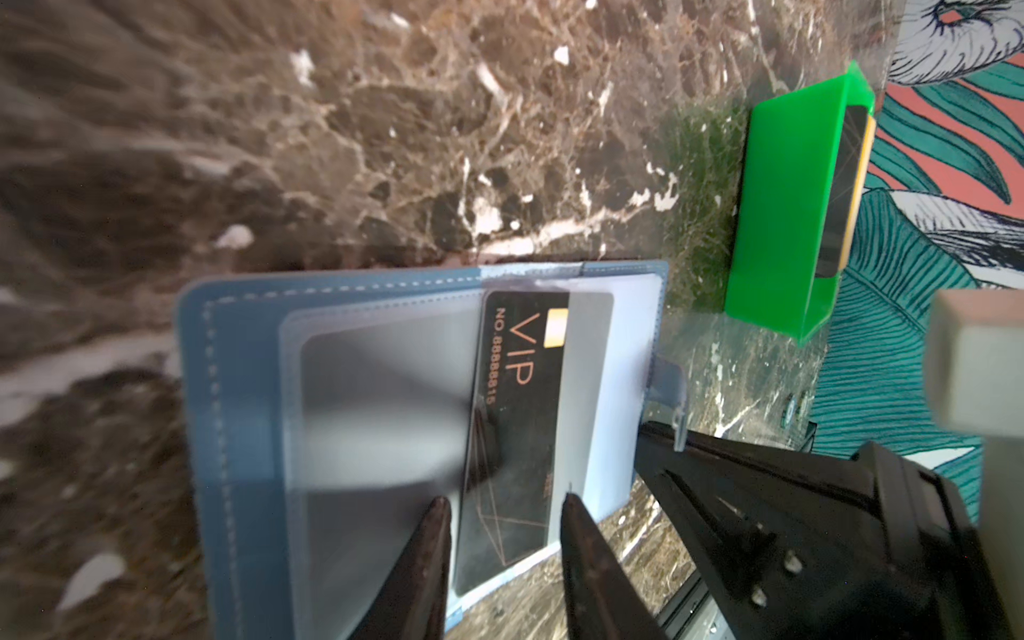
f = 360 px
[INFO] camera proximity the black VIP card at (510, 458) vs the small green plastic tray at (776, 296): The black VIP card
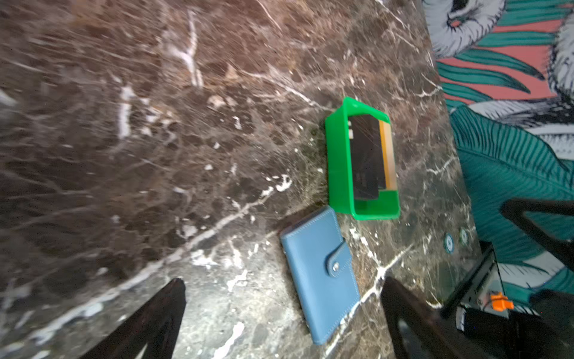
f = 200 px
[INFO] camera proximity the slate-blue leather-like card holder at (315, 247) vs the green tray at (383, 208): The slate-blue leather-like card holder
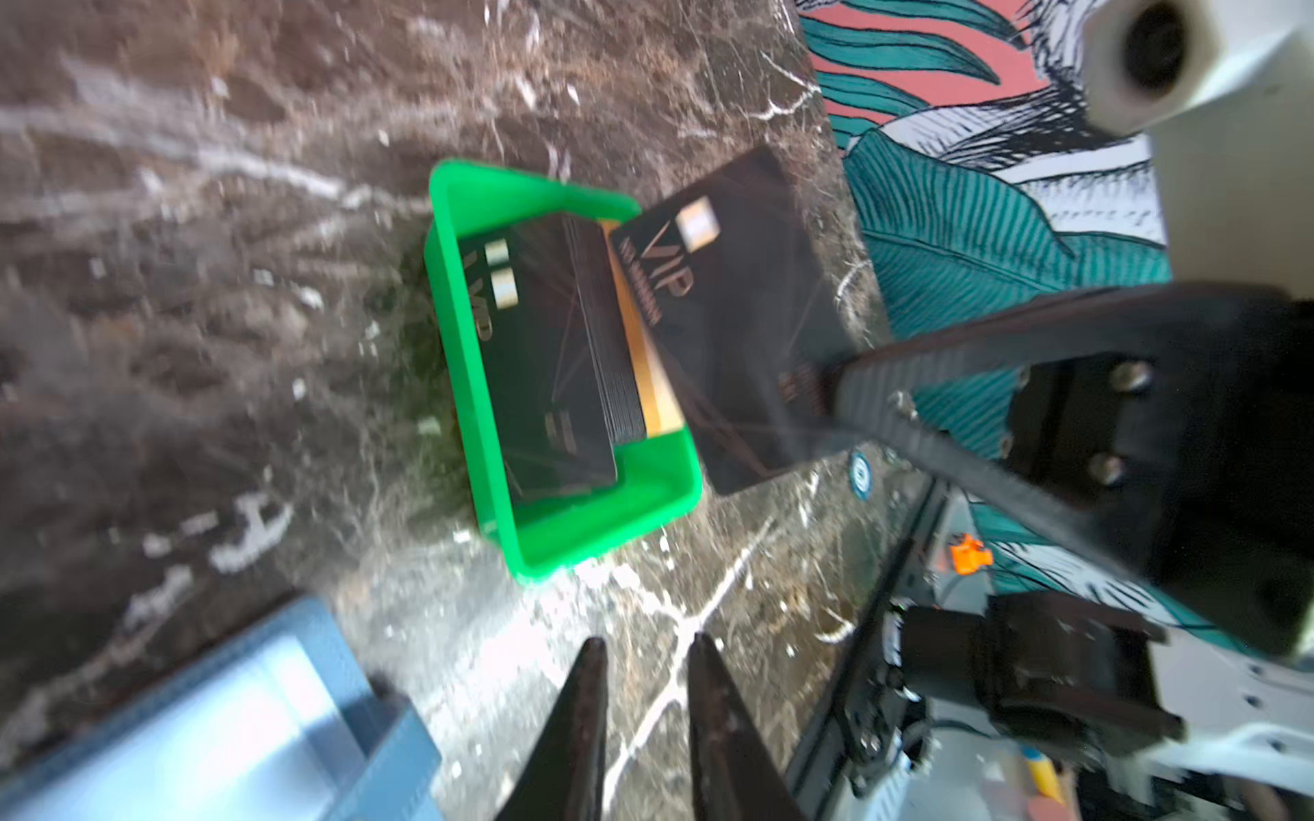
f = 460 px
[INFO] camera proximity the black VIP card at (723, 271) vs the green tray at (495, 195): The black VIP card
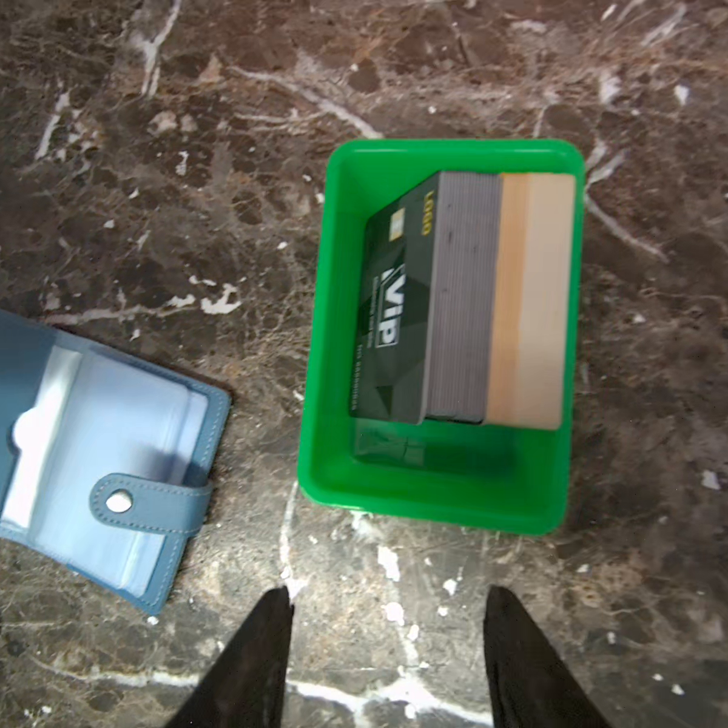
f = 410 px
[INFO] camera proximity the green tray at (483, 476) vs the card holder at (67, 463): The green tray
